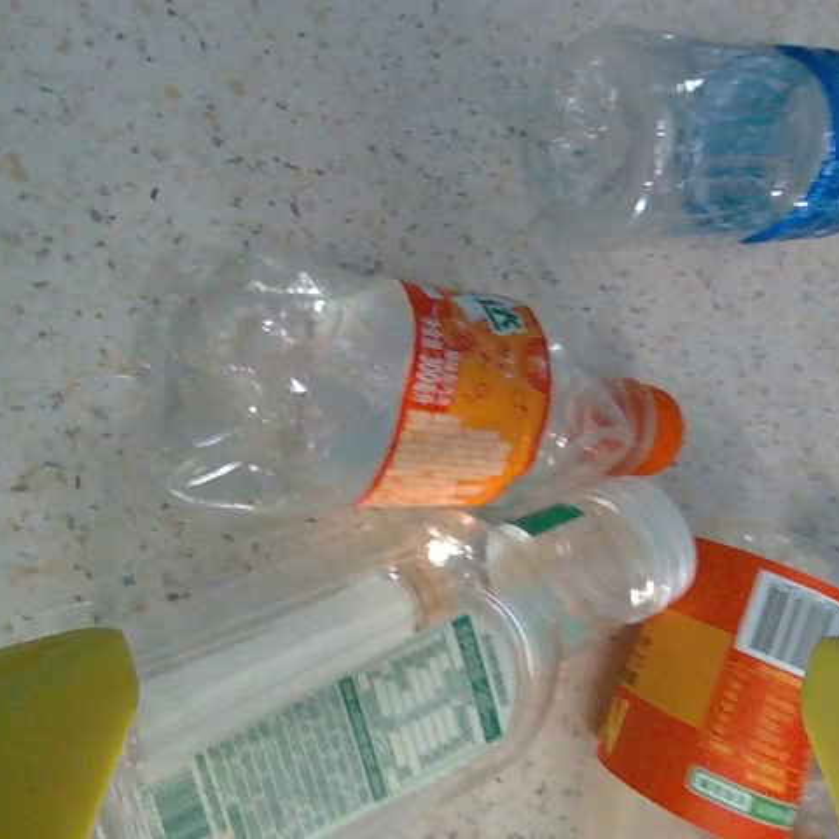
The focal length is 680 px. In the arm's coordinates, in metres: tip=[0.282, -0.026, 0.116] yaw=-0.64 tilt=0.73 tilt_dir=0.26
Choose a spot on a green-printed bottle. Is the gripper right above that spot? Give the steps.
Green-printed bottle: pixel (336, 728)
Spot straight below the gripper: (342, 601)
Error right in the picture ≈ -0.003 m
Error up in the picture ≈ -0.023 m
Picture right, in the arm's axes = (cos(yaw), sin(yaw)) = (cos(-0.64), sin(-0.64)) = (0.802, -0.597)
Picture up, in the arm's axes = (-sin(yaw), cos(yaw)) = (0.597, 0.802)
Move = error right × picture right + error up × picture up = -0.003 × (0.802, -0.597) + (-0.023) × (0.597, 0.802) = (-0.016, -0.017) m
Target = tip + move = (0.282, -0.026) + (-0.016, -0.017) = (0.266, -0.043) m
Length of the move = √((-0.016)² + (-0.017)²) = 0.023 m
Lined up (within 0.02 m)? 0.023 ≥ 0.02, so no
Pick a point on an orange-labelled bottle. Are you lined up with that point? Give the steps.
Orange-labelled bottle: pixel (423, 413)
Spot straight below the gripper: (342, 601)
Error right in the picture ≈ 0.017 m
Error up in the picture ≈ 0.040 m
Picture right, in the arm's axes = (cos(yaw), sin(yaw)) = (cos(-0.64), sin(-0.64)) = (0.802, -0.597)
Picture up, in the arm's axes = (-sin(yaw), cos(yaw)) = (0.597, 0.802)
Move = error right × picture right + error up × picture up = 0.017 × (0.802, -0.597) + 0.040 × (0.597, 0.802) = (0.038, 0.022) m
Target = tip + move = (0.282, -0.026) + (0.038, 0.022) = (0.320, -0.004) m
Length of the move = √(0.038² + 0.022²) = 0.044 m
Lined up (within 0.02 m)? 0.044 ≥ 0.02, so no
